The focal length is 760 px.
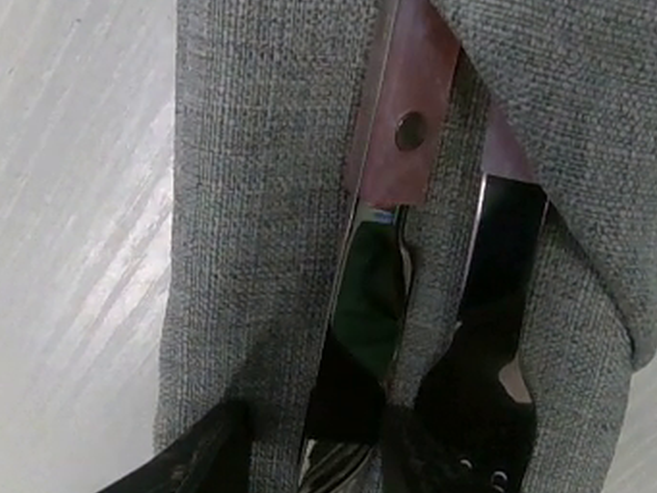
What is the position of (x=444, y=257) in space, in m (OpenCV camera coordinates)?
(0.020, 0.002, 0.132)

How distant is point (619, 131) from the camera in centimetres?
11.7

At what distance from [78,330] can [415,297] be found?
72 millimetres

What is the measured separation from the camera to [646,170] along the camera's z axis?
0.12 m

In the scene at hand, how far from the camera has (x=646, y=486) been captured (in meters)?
0.15

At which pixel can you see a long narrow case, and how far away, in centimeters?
(280,95), 12.4 centimeters

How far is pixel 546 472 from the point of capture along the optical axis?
0.454ft

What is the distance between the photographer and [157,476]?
10.0 centimetres

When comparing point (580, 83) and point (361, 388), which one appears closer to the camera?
point (580, 83)

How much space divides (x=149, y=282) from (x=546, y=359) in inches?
3.08

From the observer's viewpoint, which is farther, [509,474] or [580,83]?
[509,474]

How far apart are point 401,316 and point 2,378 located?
9.0 cm

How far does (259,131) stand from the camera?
126 mm

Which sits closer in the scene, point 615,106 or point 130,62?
point 615,106

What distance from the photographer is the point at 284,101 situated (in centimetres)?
12.4

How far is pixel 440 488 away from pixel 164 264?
0.08 meters

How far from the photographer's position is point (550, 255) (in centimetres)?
12.8

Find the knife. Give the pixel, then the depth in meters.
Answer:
(399, 133), 0.125 meters

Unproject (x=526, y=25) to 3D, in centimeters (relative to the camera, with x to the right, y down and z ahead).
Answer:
(2.9, -3.2, 11.3)
